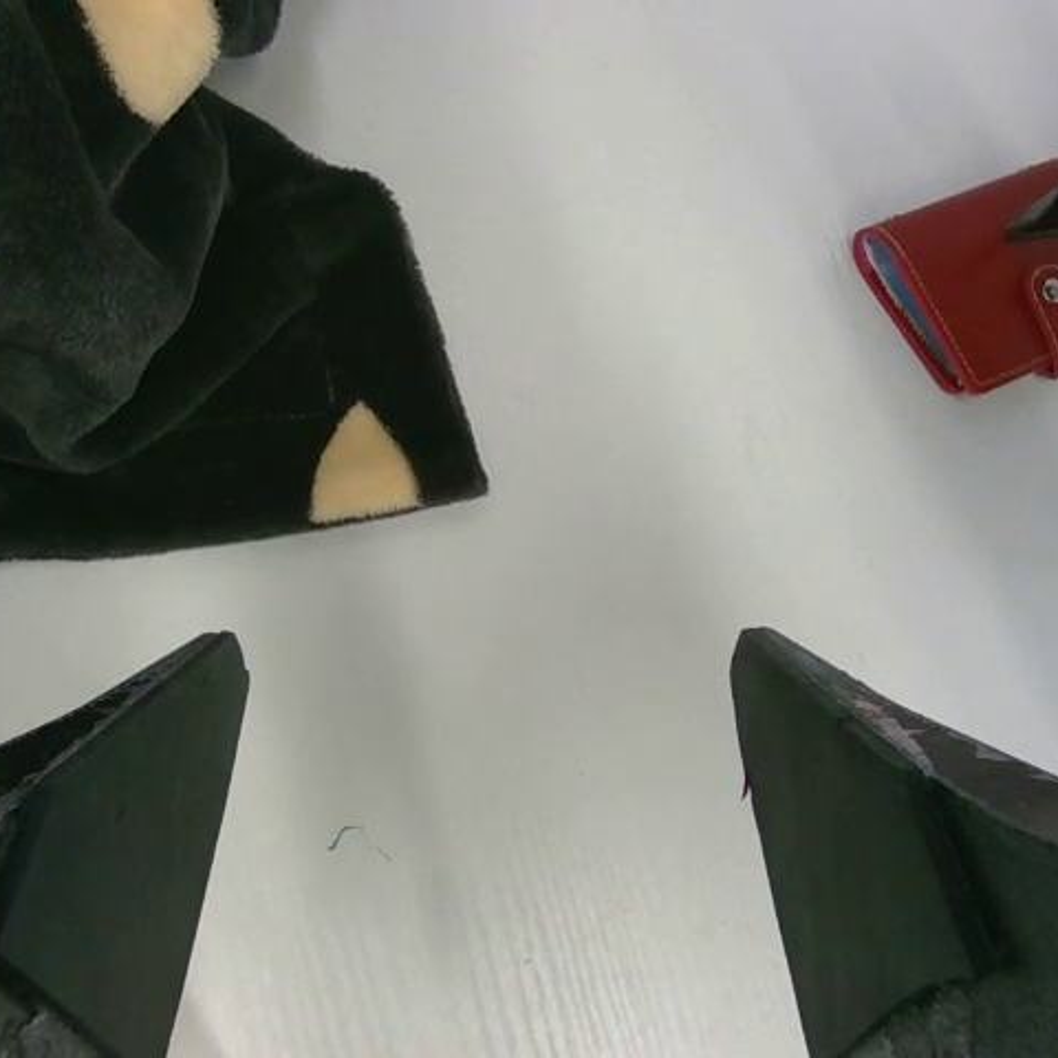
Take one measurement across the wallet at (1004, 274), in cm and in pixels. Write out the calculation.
Actual size ~ 7.8 cm
Endpoints: (964, 194), (1055, 377)
Apparent size = sqrt((1055 - 964)**2 + (377 - 194)**2) = 204 px
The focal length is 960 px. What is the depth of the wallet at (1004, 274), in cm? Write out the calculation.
Depth = focal length * actual size / apparent size = 960 * 7.8 / 204 = 36.7 cm
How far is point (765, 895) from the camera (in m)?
0.285
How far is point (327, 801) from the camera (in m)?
0.274
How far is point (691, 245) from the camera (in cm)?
35.9
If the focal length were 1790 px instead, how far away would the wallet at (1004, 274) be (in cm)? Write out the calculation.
Depth = focal length * actual size / apparent size = 1790 * 7.8 / 204 = 68.4 cm
